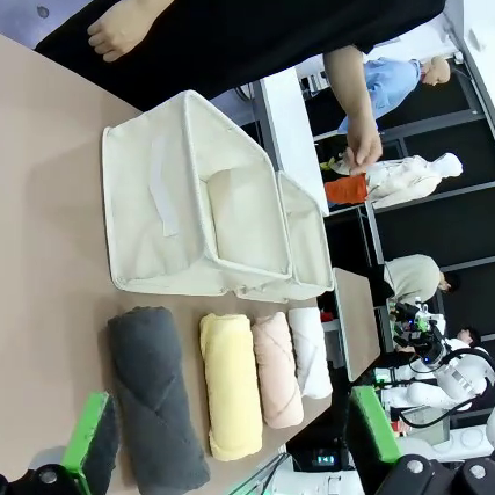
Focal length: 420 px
1. is the pale yellow towel roll at (235,432) narrow enough for a gripper opening of 10 centimeters?
Yep.
2. Horizontally speaking, does the dark grey towel at (166,453) need to move left or right to be in the middle of the image?
Right.
